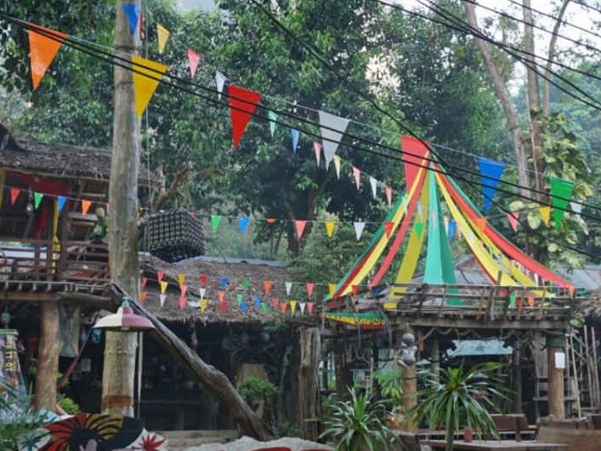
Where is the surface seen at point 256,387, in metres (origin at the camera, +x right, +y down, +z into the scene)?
(-0.89, 3.35, 19.90)

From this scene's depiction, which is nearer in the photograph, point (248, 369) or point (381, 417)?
point (381, 417)

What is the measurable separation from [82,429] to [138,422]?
38 centimetres

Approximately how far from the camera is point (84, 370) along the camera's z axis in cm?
2244

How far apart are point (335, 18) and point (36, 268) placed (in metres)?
12.7

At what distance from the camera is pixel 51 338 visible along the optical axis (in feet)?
58.1

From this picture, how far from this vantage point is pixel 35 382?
17.4 meters

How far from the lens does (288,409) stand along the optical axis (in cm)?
2375

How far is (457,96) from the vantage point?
28718 millimetres

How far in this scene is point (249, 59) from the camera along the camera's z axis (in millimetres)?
26461

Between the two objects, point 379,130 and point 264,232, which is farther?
point 264,232

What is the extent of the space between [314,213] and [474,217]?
34.4 ft

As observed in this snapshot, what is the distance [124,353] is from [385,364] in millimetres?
11642

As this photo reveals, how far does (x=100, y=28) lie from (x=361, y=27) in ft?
37.4

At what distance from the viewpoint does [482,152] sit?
29.8 m

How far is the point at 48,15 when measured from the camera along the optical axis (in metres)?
16.1

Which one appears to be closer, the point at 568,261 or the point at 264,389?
the point at 264,389

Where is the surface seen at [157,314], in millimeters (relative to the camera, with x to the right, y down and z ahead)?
(-3001, 1916, 20723)

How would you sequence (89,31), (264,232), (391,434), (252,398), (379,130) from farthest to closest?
(264,232), (379,130), (252,398), (89,31), (391,434)

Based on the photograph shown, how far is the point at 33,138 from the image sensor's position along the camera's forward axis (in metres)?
27.6

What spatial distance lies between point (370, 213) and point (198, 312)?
8.02m

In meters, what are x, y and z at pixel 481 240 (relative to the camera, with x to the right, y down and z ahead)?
(3.46, 0.30, 18.07)

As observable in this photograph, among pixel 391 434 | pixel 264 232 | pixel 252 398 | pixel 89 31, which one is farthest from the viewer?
pixel 264 232
